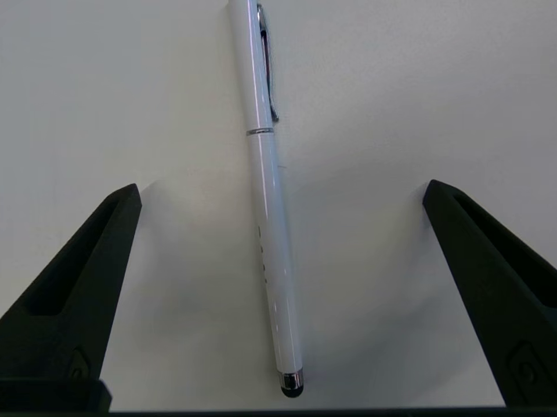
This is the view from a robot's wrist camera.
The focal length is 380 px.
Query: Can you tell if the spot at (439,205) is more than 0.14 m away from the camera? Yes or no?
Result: no
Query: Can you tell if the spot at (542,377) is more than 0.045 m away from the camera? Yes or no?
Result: yes
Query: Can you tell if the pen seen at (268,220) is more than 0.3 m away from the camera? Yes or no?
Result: no
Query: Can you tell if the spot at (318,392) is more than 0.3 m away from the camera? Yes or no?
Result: no
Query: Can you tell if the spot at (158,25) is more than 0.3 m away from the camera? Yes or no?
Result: no
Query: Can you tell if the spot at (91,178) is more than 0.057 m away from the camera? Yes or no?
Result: yes
